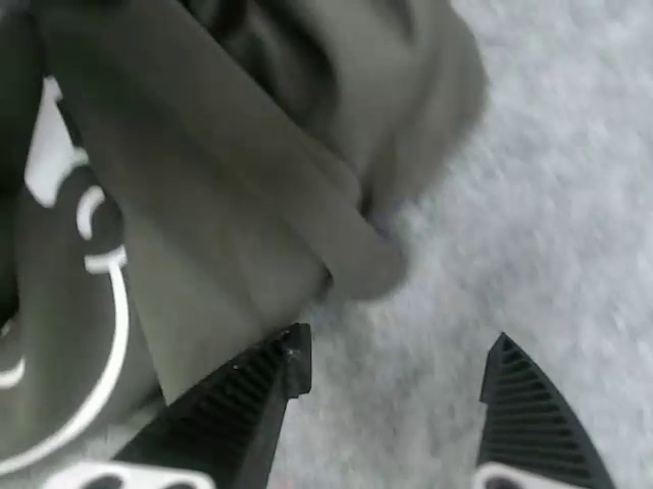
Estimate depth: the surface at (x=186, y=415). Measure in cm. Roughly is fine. ~9 centimetres
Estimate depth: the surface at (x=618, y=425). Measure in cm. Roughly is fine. ~19 centimetres
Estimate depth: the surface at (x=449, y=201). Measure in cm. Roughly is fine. ~15 centimetres
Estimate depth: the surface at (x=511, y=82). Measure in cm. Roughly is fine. ~14 centimetres
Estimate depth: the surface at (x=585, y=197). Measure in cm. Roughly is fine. ~16 centimetres
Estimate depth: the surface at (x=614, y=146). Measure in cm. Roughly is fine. ~15 centimetres
